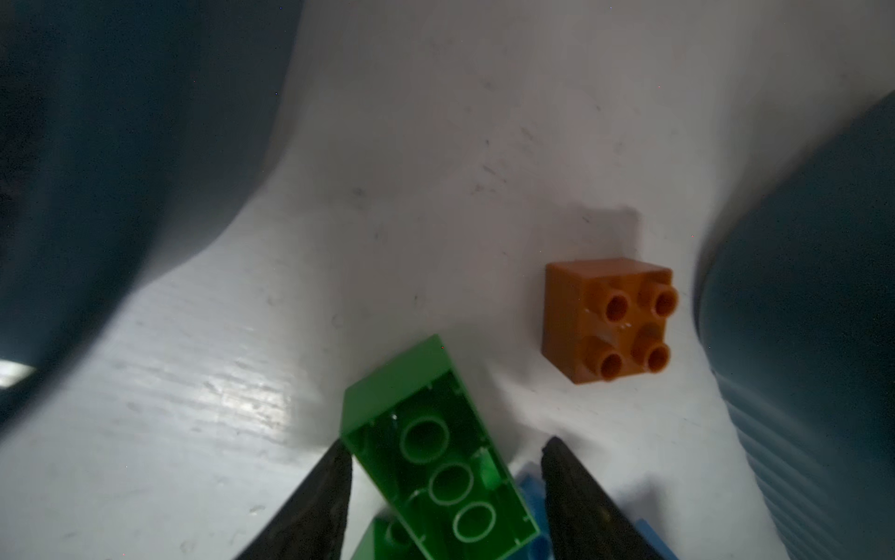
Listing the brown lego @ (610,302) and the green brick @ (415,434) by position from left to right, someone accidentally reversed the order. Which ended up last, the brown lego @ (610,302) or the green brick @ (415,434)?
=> the green brick
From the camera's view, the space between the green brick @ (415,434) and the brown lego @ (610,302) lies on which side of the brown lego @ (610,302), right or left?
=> left
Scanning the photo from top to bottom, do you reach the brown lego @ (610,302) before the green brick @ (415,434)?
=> yes
